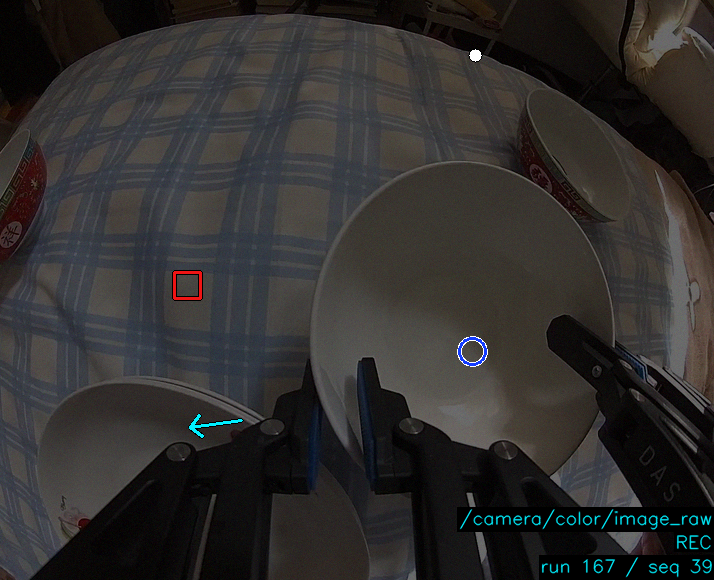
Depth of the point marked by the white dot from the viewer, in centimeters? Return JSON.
{"answer_cm": 24.4}
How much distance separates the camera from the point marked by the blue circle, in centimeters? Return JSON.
{"answer_cm": 15.9}
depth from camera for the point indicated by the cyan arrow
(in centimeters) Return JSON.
{"answer_cm": 11.7}
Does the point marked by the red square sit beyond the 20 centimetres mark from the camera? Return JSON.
{"answer": false}
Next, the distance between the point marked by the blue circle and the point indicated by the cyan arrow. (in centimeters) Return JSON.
{"answer_cm": 15.0}
